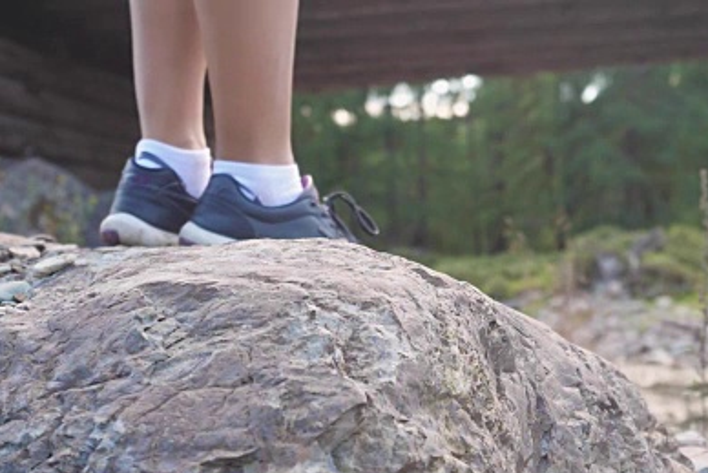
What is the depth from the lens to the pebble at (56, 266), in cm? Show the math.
Edge pixels: (31, 273), (76, 255)
True span across the view ≈ 8.6 cm
Span in the image = √((76 − 31)² + (273 − 255)²) = 48 px
Focal length ≈ 1020 px
Depth = focal length × true span ÷ span in the image = 1020 × 8.6 ÷ 48 = 182.8 cm
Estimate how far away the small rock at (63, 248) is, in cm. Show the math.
Edge pixels: (44, 248), (79, 248)
True span across the view ≈ 7.0 cm
Span in the image = 79 − 44 = 35 px
Depth = focal length × true span ÷ span in the image = 1020 × 7.0 ÷ 35 = 204.0 cm
